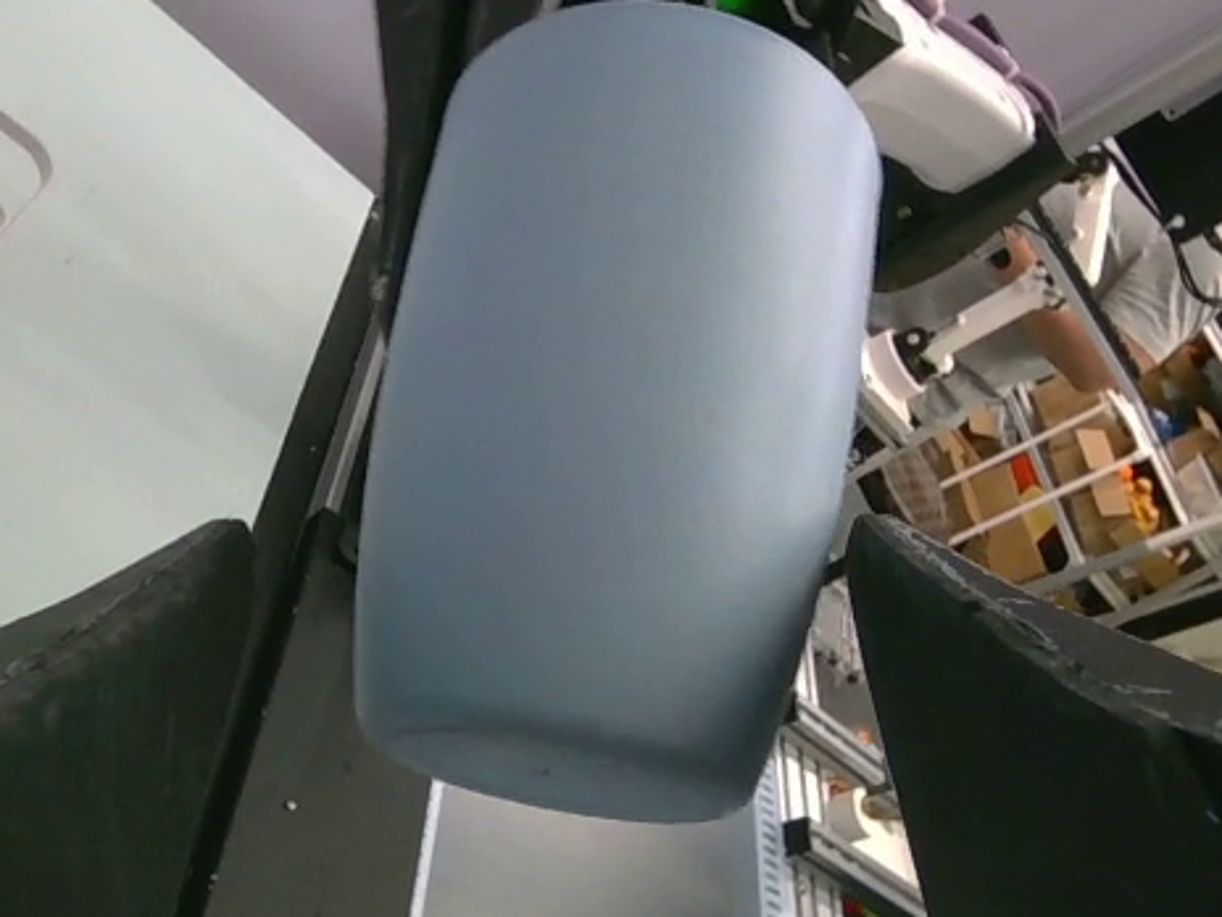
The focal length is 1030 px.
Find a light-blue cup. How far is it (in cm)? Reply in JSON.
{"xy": [620, 391], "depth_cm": 12.3}
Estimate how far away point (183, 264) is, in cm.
66.0
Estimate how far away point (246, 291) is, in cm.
69.5
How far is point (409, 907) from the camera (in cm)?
56.1
